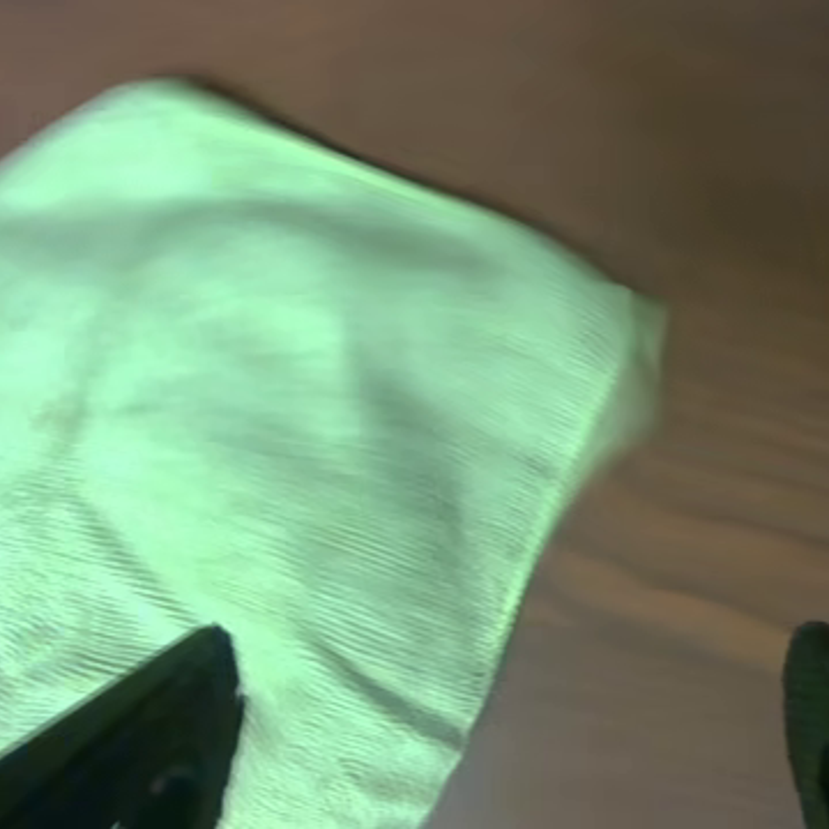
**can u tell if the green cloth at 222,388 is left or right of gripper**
left

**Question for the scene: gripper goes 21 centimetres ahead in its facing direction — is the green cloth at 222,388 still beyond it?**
no

